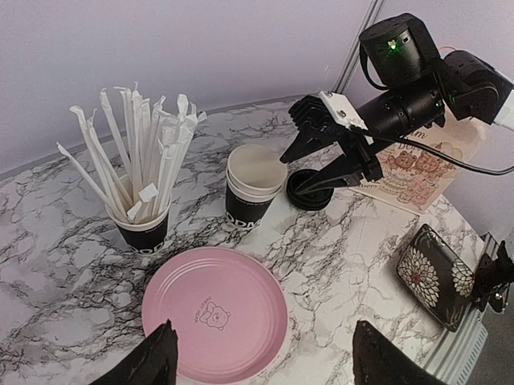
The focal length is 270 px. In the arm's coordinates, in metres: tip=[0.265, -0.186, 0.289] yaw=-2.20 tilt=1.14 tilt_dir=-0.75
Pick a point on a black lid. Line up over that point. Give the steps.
Black lid: pixel (315, 200)
Spot straight below the gripper: (212, 372)
Gap right in the image ≈ 0.163 m
Gap up in the image ≈ 0.297 m
Image right, in the arm's axes = (cos(yaw), sin(yaw)) = (cos(-2.20), sin(-2.20)) = (-0.589, -0.808)
Image up, in the arm's axes = (-sin(yaw), cos(yaw)) = (0.808, -0.589)
Move = gap right × image right + gap up × image up = 0.163 × (-0.589, -0.808) + 0.297 × (0.808, -0.589) = (0.144, -0.307) m
New position = tip + move = (0.265, -0.186) + (0.144, -0.307) = (0.409, -0.493) m
Distance to move = √(0.144² + (-0.307)²) = 0.339 m
Lined up before the move (within 0.02 m)? 0.339 ≥ 0.02, so no
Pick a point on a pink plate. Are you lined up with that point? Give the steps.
Pink plate: pixel (222, 301)
Spot straight below the gripper: (212, 372)
Gap right in the image ≈ 0.008 m
Gap up in the image ≈ 0.104 m
Image right, in the arm's axes = (cos(yaw), sin(yaw)) = (cos(-2.20), sin(-2.20)) = (-0.589, -0.808)
Image up, in the arm's axes = (-sin(yaw), cos(yaw)) = (0.808, -0.589)
Move = gap right × image right + gap up × image up = 0.008 × (-0.589, -0.808) + 0.104 × (0.808, -0.589) = (0.079, -0.068) m
New position = tip + move = (0.265, -0.186) + (0.079, -0.068) = (0.344, -0.254) m
Distance to move = √(0.079² + (-0.068)²) = 0.104 m
Lined up (within 0.02 m)? 0.104 ≥ 0.02, so no
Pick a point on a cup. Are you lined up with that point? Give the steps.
Cup: pixel (255, 172)
Spot straight below the gripper: (212, 372)
Gap right in the image ≈ 0.035 m
Gap up in the image ≈ 0.274 m
Image right, in the arm's axes = (cos(yaw), sin(yaw)) = (cos(-2.20), sin(-2.20)) = (-0.589, -0.808)
Image up, in the arm's axes = (-sin(yaw), cos(yaw)) = (0.808, -0.589)
Move = gap right × image right + gap up × image up = 0.035 × (-0.589, -0.808) + 0.274 × (0.808, -0.589) = (0.201, -0.190) m
New position = tip + move = (0.265, -0.186) + (0.201, -0.190) = (0.466, -0.376) m
Distance to move = √(0.201² + (-0.190)²) = 0.277 m
Lined up (within 0.02 m)? 0.277 ≥ 0.02, so no
